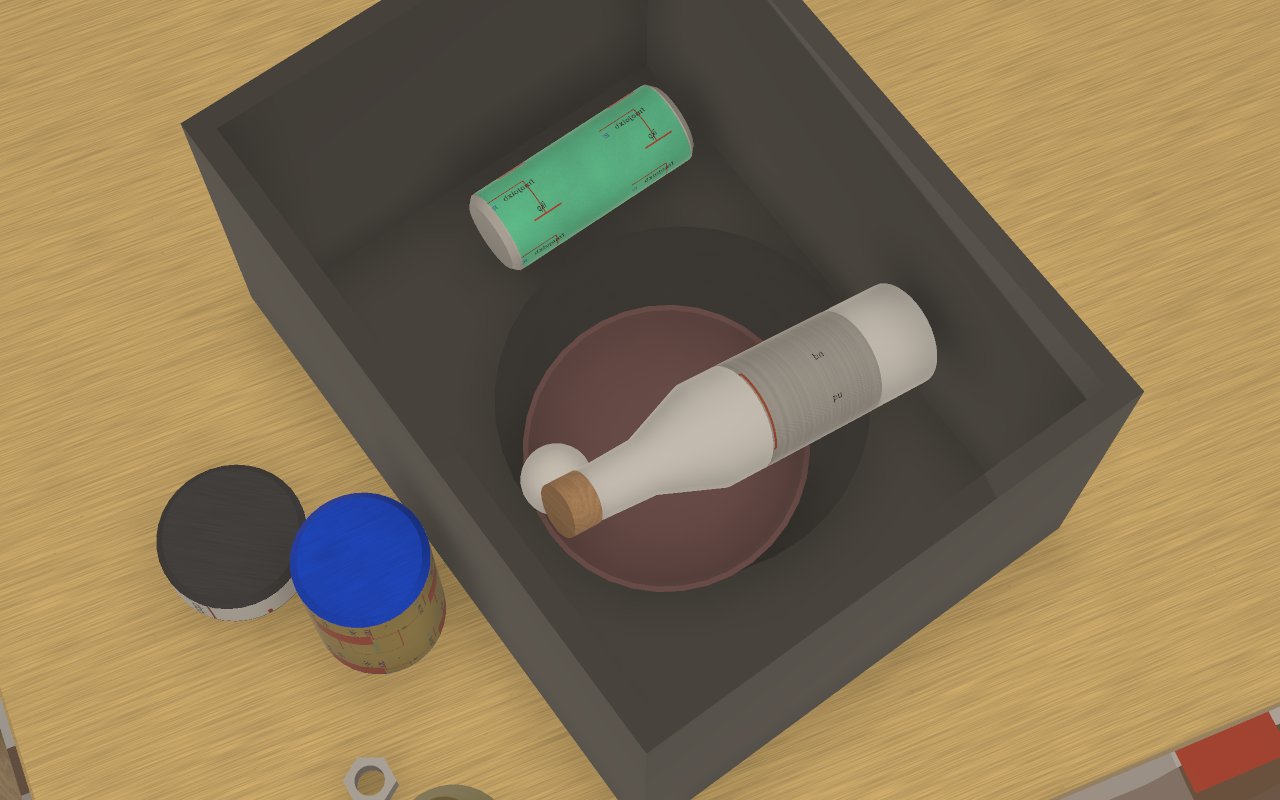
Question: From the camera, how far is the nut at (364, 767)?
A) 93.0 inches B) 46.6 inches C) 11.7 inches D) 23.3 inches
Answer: B

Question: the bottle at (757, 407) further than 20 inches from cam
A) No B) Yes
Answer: B

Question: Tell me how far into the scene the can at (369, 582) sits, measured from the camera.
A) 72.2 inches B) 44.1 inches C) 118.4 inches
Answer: B

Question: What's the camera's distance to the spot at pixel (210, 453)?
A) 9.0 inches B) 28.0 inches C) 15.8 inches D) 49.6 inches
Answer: D

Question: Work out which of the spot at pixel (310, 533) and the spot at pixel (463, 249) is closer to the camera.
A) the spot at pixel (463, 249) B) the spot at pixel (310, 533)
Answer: B

